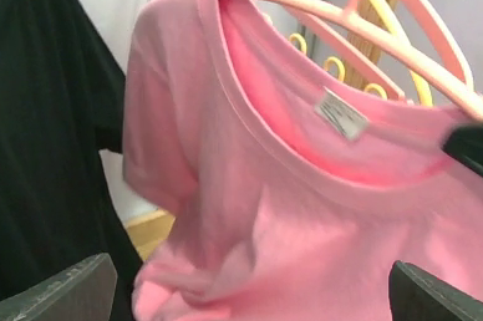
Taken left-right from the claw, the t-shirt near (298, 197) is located 3 cm right.
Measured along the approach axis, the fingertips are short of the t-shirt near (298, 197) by 14 cm.
